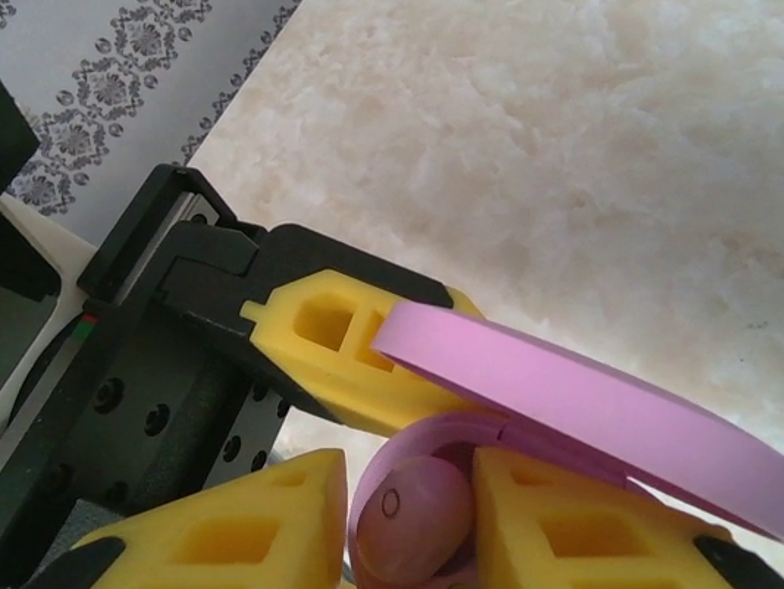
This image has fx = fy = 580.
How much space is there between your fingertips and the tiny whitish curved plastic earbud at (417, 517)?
1.0 centimetres
